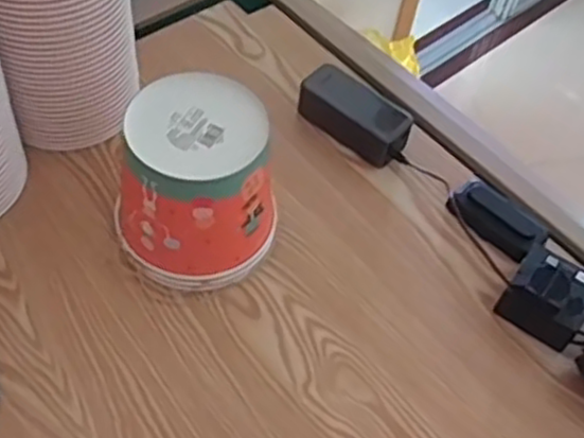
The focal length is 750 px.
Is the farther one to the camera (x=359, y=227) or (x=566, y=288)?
(x=359, y=227)

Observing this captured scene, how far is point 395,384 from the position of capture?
2.318ft

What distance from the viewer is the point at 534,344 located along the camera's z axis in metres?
0.747

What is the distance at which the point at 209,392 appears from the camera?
2.217ft

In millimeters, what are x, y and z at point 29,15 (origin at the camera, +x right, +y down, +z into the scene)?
(-245, -190, 688)

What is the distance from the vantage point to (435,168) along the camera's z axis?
0.882m

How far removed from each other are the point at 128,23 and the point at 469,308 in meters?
0.468

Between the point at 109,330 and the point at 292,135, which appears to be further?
the point at 292,135

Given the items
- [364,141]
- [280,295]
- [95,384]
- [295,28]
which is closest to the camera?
[95,384]

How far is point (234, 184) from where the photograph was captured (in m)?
0.645

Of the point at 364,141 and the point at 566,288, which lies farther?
the point at 364,141

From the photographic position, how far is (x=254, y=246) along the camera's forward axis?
72.9 centimetres

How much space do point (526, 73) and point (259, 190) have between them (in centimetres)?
168.9

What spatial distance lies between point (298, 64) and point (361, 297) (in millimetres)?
335

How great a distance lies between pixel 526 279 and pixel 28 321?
0.478 m

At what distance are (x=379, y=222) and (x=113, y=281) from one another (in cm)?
29.1

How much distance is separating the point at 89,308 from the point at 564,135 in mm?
1816

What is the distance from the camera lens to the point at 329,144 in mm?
867

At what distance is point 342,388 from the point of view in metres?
0.695

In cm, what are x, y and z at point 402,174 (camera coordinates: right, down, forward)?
(12.4, -5.0, 84.9)

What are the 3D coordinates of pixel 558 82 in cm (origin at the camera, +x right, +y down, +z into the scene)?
(76.2, -39.2, 217.1)

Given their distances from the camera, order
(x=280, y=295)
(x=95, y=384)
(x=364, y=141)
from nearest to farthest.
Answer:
1. (x=95, y=384)
2. (x=280, y=295)
3. (x=364, y=141)

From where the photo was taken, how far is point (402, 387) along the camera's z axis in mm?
705
